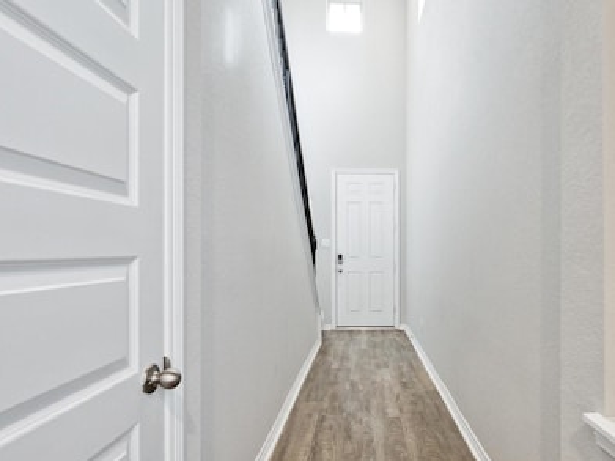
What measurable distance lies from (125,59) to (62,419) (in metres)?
0.68

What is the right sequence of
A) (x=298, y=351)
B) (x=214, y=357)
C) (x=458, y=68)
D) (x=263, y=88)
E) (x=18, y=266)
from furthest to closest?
1. (x=298, y=351)
2. (x=458, y=68)
3. (x=263, y=88)
4. (x=214, y=357)
5. (x=18, y=266)

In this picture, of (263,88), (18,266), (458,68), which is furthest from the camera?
(458,68)

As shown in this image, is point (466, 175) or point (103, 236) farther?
point (466, 175)

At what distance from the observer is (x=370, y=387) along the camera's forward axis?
10.1 feet

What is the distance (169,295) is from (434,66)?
10.2 feet

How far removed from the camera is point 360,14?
18.8 feet

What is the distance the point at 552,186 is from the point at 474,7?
1437 millimetres

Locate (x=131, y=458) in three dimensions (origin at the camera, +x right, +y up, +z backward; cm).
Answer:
(-36, -48, -94)

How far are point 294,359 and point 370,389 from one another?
610 mm

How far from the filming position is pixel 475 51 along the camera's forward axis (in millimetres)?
2132

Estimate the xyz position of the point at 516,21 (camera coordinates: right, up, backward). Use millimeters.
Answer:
(801, 795, -1518)

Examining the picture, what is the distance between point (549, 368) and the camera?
1.19 metres

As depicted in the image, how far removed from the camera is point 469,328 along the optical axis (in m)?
2.18

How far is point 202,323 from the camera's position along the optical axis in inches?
50.6

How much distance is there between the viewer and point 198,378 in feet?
4.01

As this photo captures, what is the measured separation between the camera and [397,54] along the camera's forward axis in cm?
555

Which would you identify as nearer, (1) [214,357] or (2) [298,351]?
(1) [214,357]

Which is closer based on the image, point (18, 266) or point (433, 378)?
point (18, 266)

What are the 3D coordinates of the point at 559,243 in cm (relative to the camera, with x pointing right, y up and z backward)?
(76, -4, -115)

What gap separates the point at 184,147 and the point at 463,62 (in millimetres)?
1953

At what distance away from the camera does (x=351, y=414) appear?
8.47ft

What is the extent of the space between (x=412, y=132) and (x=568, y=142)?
404cm
